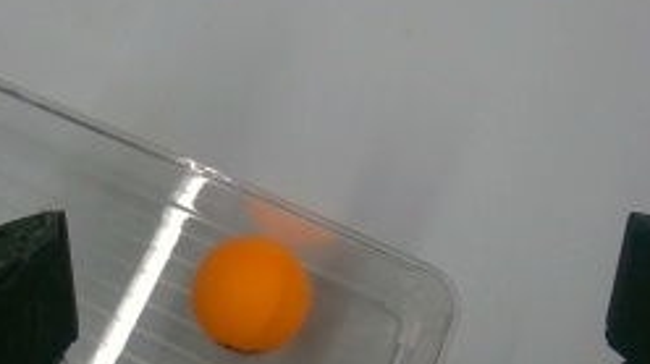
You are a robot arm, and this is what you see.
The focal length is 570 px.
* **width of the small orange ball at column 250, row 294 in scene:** 0.04 m
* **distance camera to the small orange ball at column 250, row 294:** 0.18 m
